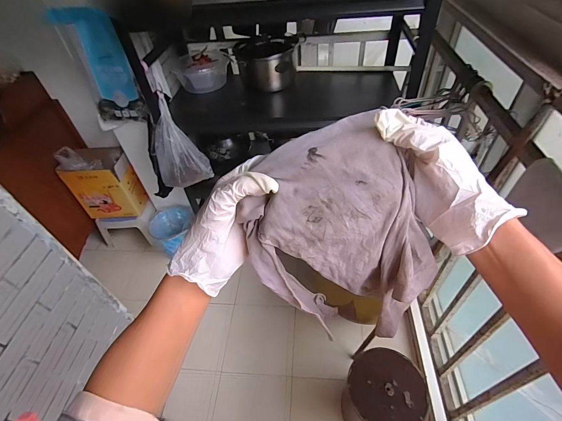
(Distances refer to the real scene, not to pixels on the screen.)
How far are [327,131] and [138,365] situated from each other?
0.942 feet

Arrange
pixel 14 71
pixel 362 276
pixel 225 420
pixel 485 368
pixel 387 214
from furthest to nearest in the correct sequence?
pixel 14 71 → pixel 225 420 → pixel 485 368 → pixel 362 276 → pixel 387 214

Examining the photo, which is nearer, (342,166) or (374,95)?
(342,166)

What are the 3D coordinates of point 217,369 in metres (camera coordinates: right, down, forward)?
(-0.270, 0.676, 1.265)

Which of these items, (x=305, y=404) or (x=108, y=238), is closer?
(x=305, y=404)

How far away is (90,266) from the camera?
1.666 m

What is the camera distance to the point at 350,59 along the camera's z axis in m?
1.246

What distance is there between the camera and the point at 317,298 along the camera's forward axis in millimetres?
397

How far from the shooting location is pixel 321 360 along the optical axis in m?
1.253

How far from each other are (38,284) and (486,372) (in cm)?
136.7

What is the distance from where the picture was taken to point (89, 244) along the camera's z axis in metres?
1.672

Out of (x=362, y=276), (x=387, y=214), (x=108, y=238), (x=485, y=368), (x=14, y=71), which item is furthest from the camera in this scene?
(x=108, y=238)

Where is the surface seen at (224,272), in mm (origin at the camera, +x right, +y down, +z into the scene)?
(-57, 63, 302)

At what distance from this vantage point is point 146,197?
1.622 meters

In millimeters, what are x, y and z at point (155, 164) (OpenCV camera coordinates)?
(-491, -181, 1167)

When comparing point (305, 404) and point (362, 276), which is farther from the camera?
point (305, 404)

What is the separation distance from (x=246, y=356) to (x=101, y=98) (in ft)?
3.990

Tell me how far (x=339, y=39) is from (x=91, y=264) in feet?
5.608

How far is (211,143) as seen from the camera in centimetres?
135.6

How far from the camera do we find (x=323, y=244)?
0.963 ft

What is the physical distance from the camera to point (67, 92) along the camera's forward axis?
143.7 centimetres

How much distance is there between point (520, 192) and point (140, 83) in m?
1.089

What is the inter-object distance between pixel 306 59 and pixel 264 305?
3.755ft
